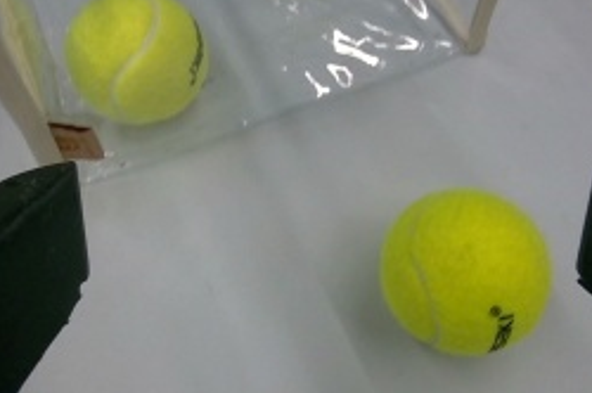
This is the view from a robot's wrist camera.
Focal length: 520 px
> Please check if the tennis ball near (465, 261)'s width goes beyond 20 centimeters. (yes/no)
no
